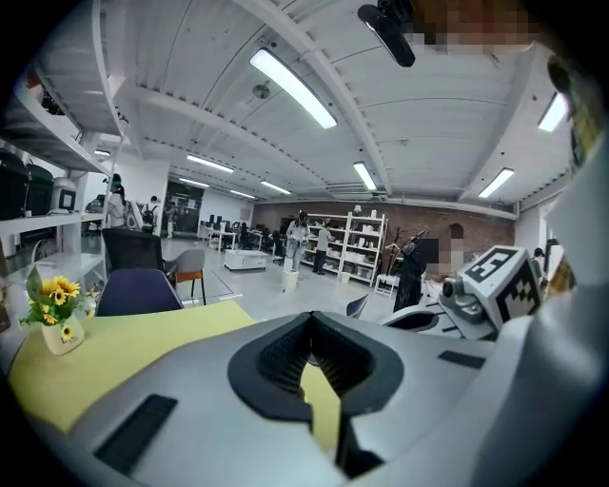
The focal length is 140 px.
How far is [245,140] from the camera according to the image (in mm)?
2357

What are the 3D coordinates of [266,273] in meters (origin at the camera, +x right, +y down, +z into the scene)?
(-1.022, 0.761, 3.546)

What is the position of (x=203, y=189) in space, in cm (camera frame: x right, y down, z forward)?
(-426.5, -221.5, 496.9)

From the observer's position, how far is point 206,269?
2881mm

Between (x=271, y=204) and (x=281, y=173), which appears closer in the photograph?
(x=281, y=173)

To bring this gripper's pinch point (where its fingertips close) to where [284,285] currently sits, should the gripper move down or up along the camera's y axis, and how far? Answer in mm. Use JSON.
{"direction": "down", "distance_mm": 745}

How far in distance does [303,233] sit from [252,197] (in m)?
3.913

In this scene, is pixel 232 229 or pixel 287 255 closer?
pixel 287 255

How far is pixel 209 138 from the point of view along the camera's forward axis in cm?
247.0

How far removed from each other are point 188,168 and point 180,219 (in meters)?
1.960

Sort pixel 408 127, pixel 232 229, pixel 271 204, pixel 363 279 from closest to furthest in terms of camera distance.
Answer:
pixel 408 127
pixel 363 279
pixel 232 229
pixel 271 204

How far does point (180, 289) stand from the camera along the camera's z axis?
179.5 centimetres

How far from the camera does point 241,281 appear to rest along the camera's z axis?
2.760 m

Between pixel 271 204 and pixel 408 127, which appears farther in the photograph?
pixel 271 204

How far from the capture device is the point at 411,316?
143mm

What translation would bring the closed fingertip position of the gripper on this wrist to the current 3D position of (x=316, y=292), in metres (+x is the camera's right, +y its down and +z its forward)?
(0.186, 0.978, 2.829)

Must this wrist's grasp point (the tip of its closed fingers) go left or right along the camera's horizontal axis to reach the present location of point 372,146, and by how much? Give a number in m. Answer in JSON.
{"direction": "right", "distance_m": 1.115}

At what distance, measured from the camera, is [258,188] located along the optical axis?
18.176ft

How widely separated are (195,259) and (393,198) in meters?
4.842

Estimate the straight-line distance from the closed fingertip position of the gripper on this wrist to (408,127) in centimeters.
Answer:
272.0

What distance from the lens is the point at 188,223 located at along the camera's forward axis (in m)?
4.794

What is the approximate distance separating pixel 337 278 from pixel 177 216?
6285mm

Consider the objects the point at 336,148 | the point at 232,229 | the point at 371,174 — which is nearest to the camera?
the point at 336,148

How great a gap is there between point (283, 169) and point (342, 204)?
2.296m

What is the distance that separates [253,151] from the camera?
3.099 meters

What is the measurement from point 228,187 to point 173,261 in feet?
16.766

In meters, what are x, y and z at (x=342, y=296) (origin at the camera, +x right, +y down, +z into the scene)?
(0.744, 1.127, 2.928)
